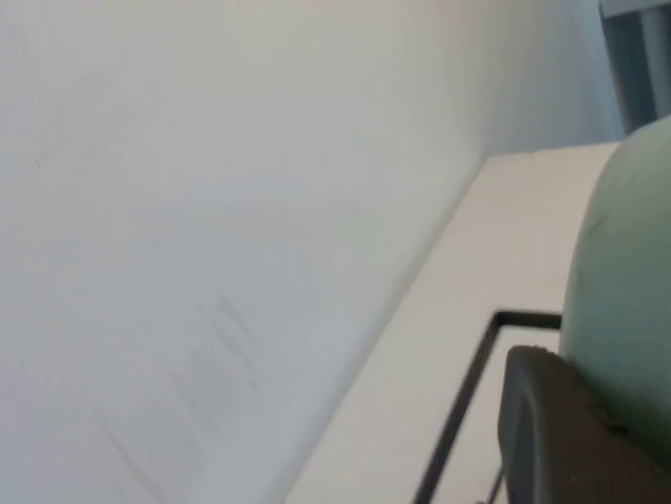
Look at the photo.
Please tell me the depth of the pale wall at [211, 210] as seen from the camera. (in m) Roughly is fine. 0.43 m
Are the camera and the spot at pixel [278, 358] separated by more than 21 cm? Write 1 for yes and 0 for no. 1
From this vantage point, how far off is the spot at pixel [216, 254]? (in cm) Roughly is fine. 44 cm
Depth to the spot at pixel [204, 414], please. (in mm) 443 mm
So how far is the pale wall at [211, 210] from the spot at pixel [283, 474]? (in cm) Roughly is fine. 22 cm
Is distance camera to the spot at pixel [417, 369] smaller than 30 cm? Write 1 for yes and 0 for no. 0
